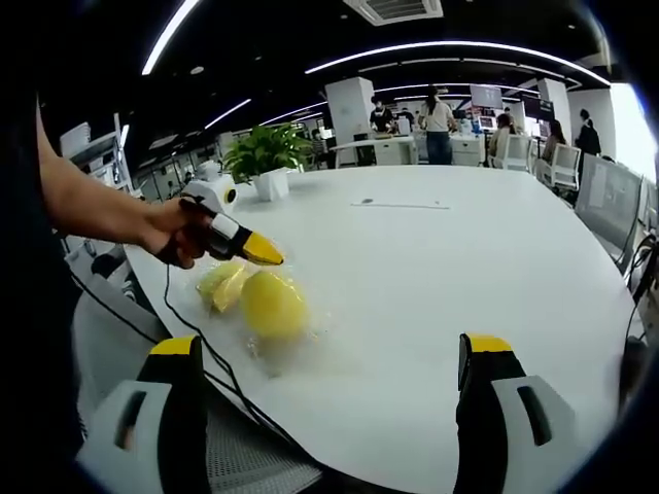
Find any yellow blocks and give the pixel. [271, 304]
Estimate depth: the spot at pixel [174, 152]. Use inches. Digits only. 183.9
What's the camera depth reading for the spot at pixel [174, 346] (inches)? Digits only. 3.1
